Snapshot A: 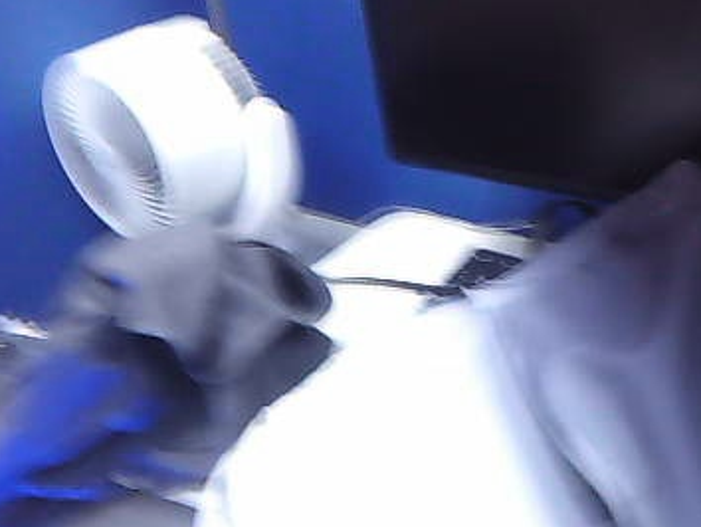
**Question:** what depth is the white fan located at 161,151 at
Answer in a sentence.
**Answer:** I'd say 87.7 cm.

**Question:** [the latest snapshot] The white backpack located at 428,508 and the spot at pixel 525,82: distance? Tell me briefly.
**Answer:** Approximately 35.3 cm.

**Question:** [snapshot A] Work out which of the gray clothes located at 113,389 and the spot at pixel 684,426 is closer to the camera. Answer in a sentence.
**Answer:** The spot at pixel 684,426 is closer to the camera.

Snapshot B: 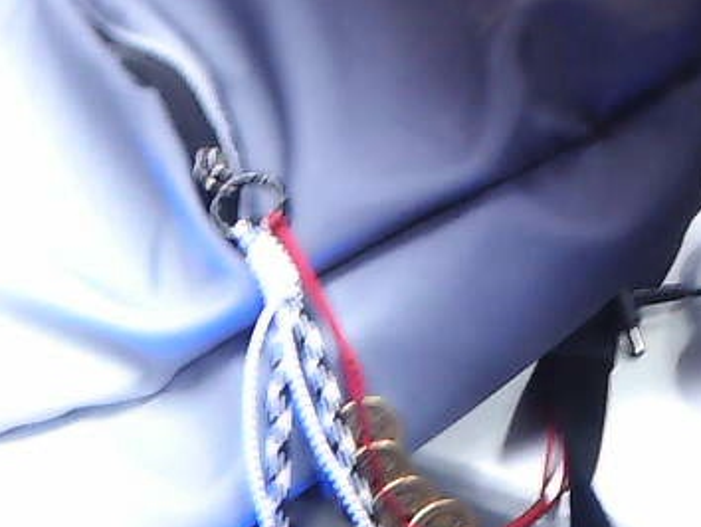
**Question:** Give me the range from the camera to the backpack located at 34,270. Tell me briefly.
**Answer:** Estimated at 28.4 cm.

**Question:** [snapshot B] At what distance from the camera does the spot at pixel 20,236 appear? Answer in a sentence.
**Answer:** I'd say 29.5 cm.

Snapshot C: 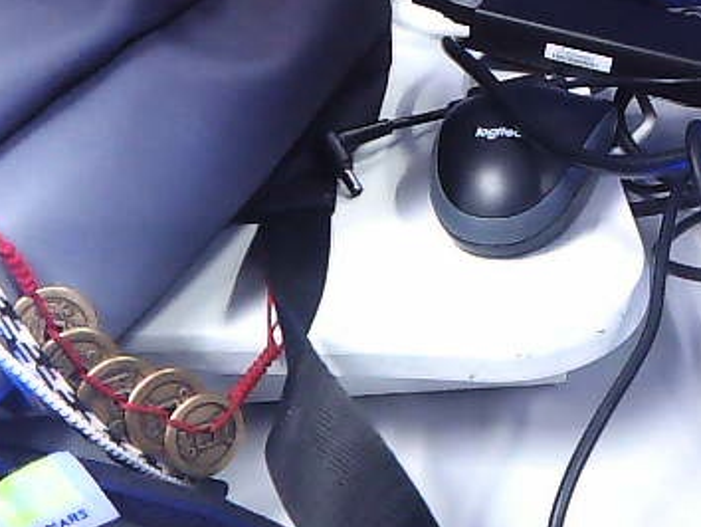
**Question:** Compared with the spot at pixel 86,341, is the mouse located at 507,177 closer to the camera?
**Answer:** no

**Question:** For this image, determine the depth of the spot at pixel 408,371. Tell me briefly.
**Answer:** 27.8 cm or so.

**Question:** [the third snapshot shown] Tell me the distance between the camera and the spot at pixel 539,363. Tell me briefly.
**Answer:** 26.9 cm, roughly.

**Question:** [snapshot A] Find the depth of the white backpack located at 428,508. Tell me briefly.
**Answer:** 56.2 cm.

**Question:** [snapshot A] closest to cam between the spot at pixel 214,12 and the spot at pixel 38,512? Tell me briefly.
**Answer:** Going with the spot at pixel 38,512.

